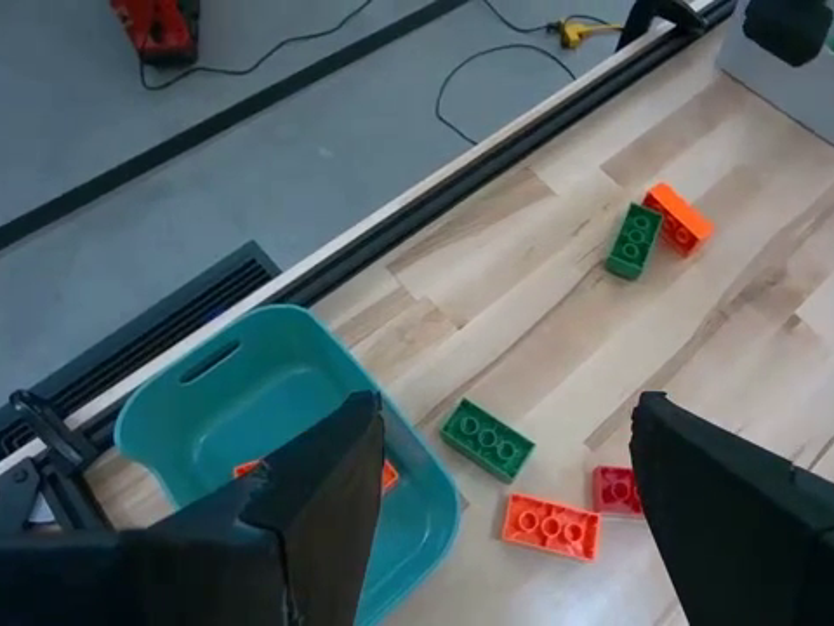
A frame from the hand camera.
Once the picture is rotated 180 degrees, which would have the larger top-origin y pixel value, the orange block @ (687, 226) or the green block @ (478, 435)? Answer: the orange block
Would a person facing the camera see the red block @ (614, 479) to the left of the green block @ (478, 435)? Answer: yes
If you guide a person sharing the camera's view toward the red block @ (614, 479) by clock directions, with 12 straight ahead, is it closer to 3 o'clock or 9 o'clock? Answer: 3 o'clock
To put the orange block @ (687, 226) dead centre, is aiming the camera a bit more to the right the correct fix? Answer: yes
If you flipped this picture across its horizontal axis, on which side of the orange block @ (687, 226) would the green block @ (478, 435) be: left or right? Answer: left
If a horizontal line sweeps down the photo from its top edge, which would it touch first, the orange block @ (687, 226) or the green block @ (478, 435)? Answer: the orange block
